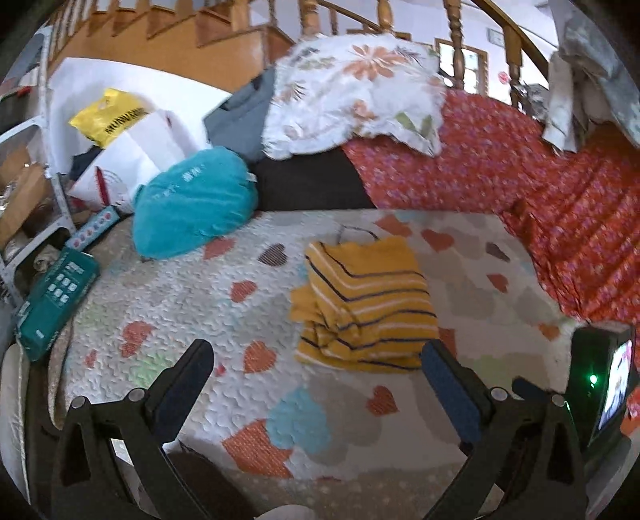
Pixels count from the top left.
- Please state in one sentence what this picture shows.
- The picture shows a robot's gripper jaws over a quilted surface on which a folded striped garment lies, with various household items around it.
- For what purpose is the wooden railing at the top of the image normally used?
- Safety and support on stairs
- Need depth of pixel <167, 142> from the camera. Tell me briefly.
- 63.8 centimetres or so.
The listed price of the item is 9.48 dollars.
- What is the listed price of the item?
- The listed price of the item is 9.48 dollars.
- camera to the quilt @ <180, 304> distance pls
Tell me briefly.
- 45.8 centimetres from the camera.
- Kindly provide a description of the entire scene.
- A quilt patterned with hearts is spread out in an indoor space, with a folded yellow striped garment near its centre and a turquoise bundle to the left. A floral white pillow and a red patterned fabric lie behind it, below a wooden staircase. Two dark gripper jaws extend into the foreground, and a device with a lit screen stands at the right.
